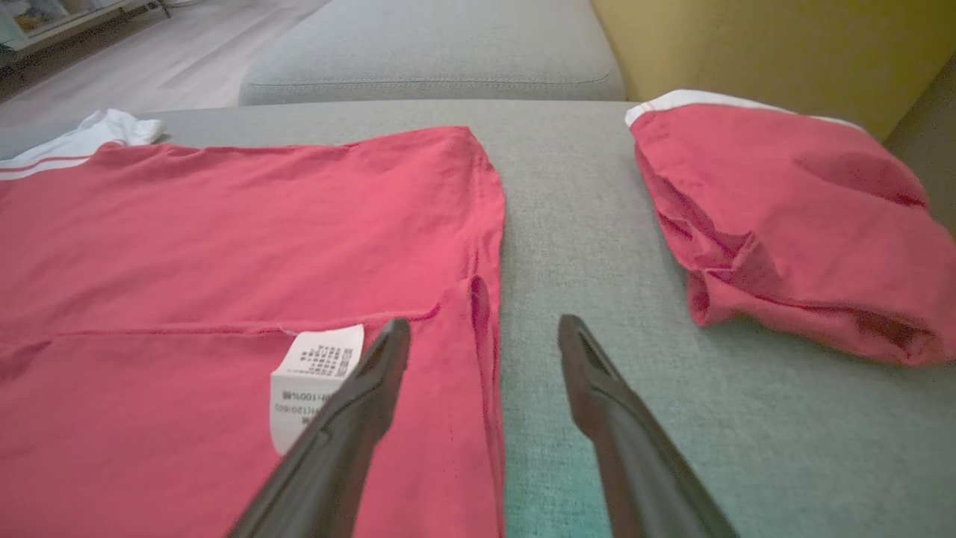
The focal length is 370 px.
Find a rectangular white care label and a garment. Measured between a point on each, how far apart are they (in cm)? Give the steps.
Rectangular white care label: pixel (320, 361), depth ≈ 13.2 cm
Garment: pixel (808, 241), depth ≈ 15.0 cm
Difference across the image ≈ 20.1 cm
Depth difference = 15.0 - 13.2 = 1.8 cm
Distance = sqrt(difference across the image^2 + depth difference^2) = sqrt(20.1^2 + 1.8^2) = 20.2 cm
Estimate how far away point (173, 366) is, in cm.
15.0
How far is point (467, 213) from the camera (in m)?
0.201
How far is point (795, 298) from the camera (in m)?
0.146
